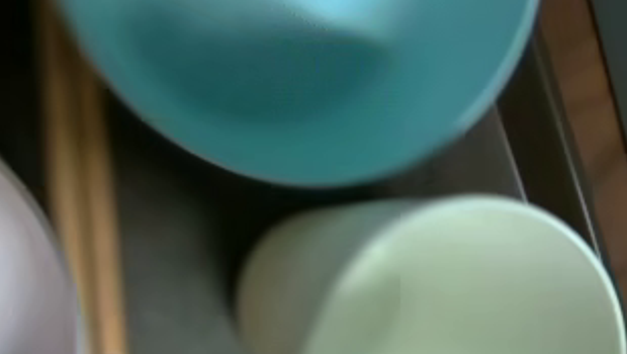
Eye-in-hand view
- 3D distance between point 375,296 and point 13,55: 13 centimeters.
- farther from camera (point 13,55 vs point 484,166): Point 484,166.
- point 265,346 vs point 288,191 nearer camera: Point 265,346.
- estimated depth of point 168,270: 19 centimeters.
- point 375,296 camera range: 21 centimeters.
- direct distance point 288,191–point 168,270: 4 centimeters.
